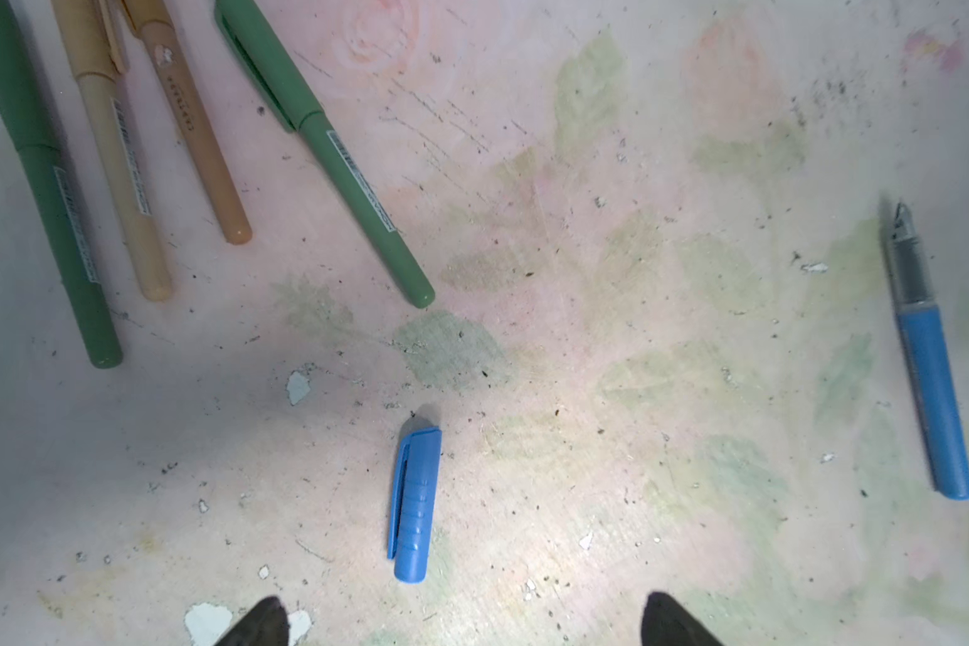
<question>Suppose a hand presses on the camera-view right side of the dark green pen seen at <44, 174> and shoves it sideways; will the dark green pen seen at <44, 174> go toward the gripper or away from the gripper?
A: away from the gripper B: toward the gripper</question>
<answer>A</answer>
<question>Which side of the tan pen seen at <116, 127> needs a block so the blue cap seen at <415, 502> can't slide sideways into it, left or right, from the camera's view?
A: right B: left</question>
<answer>A</answer>
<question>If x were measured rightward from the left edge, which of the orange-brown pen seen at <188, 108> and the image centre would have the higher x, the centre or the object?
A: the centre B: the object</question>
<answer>A</answer>
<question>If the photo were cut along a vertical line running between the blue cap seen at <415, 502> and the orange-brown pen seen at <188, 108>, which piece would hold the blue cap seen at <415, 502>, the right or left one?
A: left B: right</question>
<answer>B</answer>
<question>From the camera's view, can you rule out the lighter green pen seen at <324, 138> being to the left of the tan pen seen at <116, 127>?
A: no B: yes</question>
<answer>B</answer>
